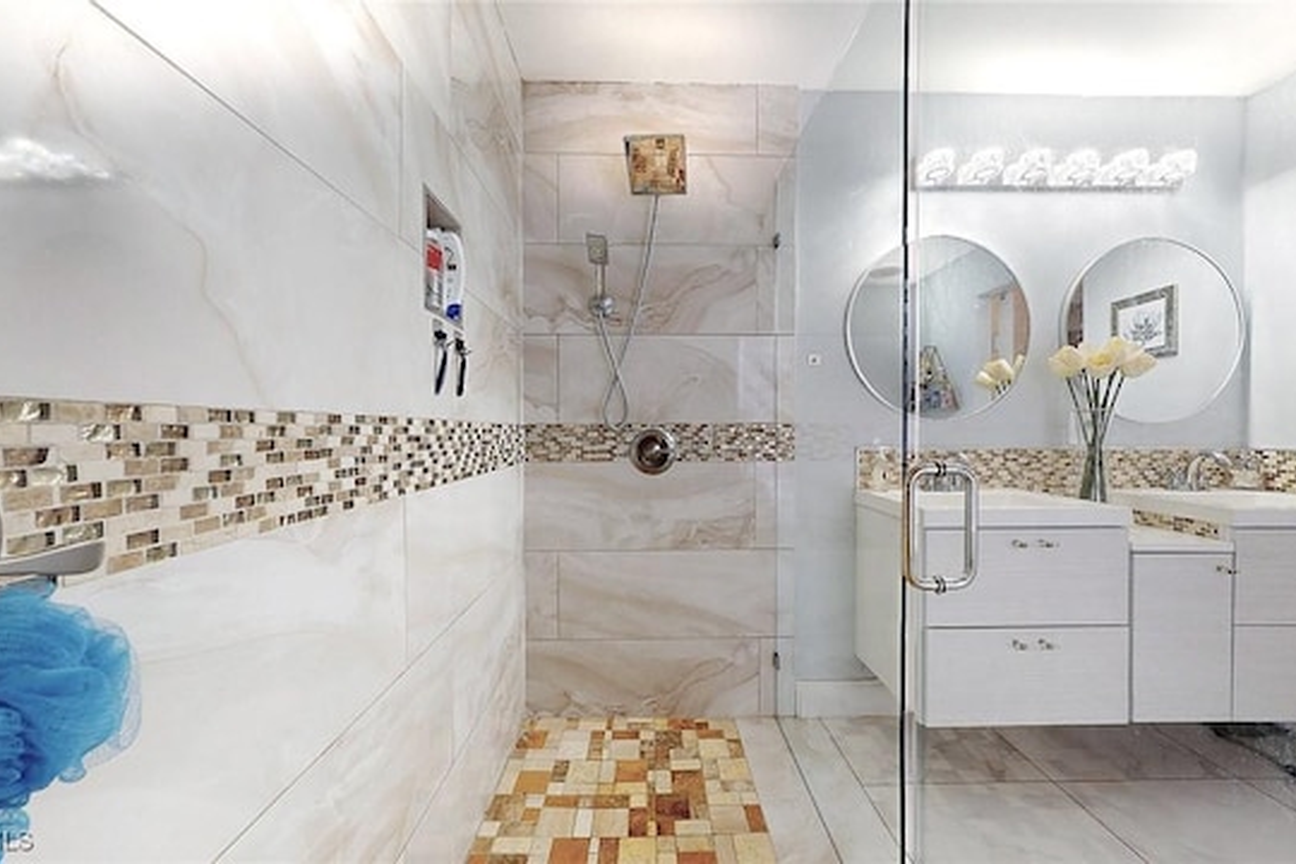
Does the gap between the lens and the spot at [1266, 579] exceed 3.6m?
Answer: No.
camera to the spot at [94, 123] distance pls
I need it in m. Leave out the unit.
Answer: 1.5
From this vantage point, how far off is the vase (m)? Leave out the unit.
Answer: 2.9
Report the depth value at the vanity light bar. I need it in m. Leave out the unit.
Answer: 3.0
